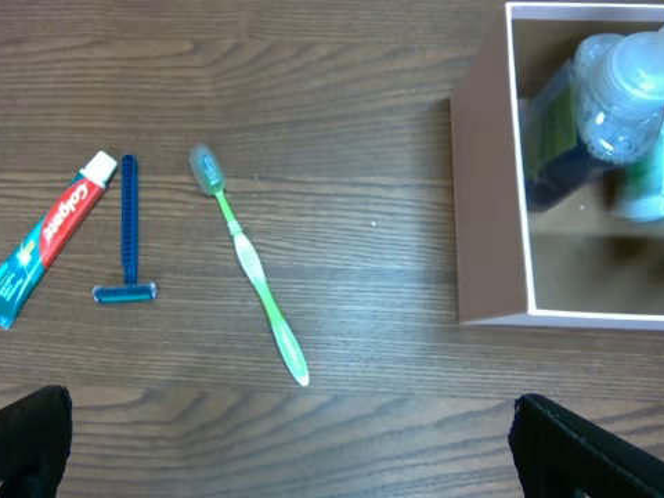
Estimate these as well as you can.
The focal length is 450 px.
- How far does the TCP still need to travel forward to reach the level of the box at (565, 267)?
[A] 22 cm
[B] 31 cm
- A
- Does the end effector need a leftward or rightward shift to align with the box?
[A] left
[B] right
- B
